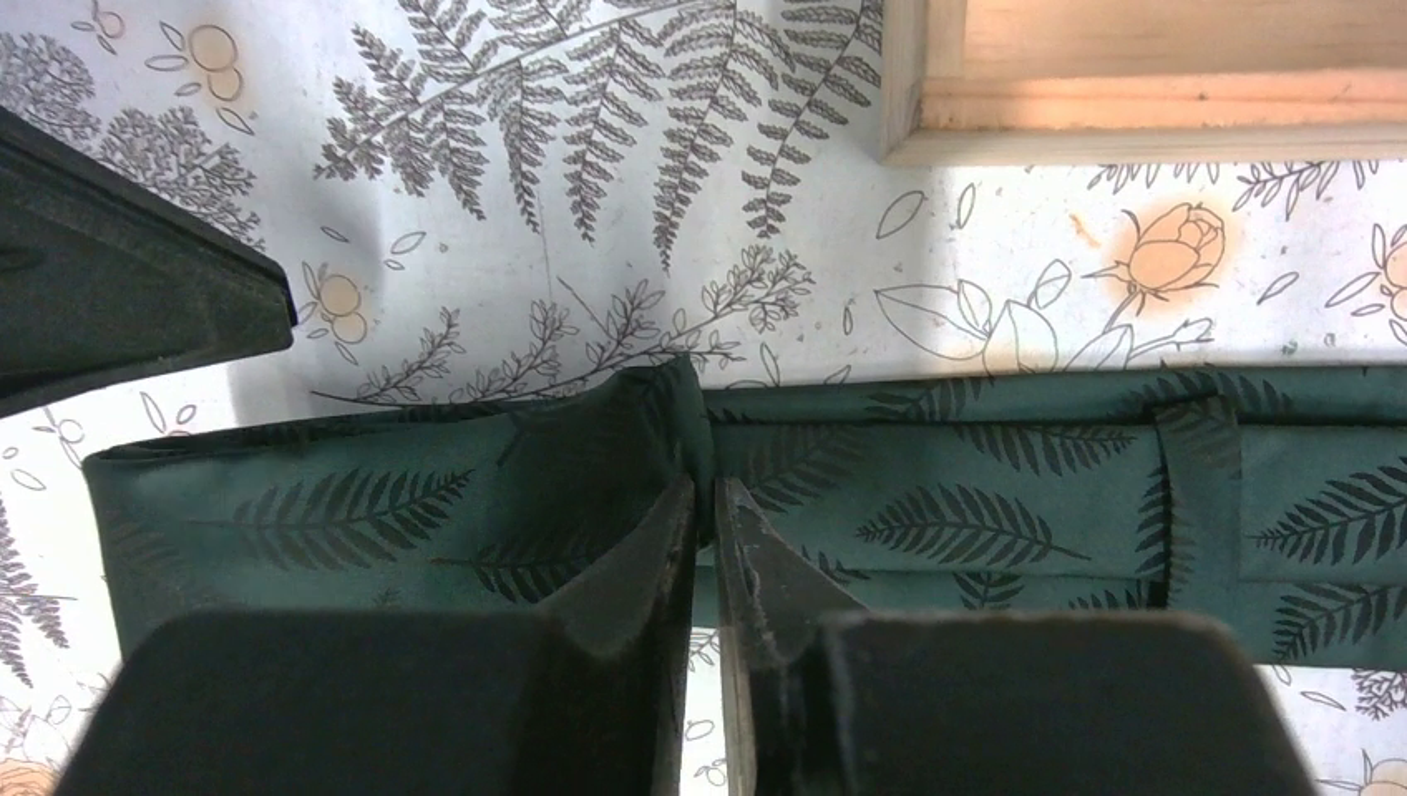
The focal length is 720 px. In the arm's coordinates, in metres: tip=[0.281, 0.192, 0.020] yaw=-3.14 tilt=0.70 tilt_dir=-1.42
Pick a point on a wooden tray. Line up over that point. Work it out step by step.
Wooden tray: pixel (1027, 82)
Spot straight below the gripper: (709, 487)
Gap right in the picture ≈ 0.050 m
Gap up in the picture ≈ 0.071 m
Picture right, in the arm's axes = (cos(yaw), sin(yaw)) = (cos(-3.14), sin(-3.14)) = (-1.000, -0.002)
Picture up, in the arm's axes = (-sin(yaw), cos(yaw)) = (0.002, -1.000)
Move = gap right · picture right + gap up · picture up = 0.050 · (-1.000, -0.002) + 0.071 · (0.002, -1.000) = (-0.050, -0.071) m
Goal = tip + move = (0.281, 0.192) + (-0.050, -0.071) = (0.231, 0.121) m
Distance to move = √((-0.050)² + (-0.071)²) = 0.087 m
Lined up to begin with (within 0.02 m)? 0.087 ≥ 0.02, so no
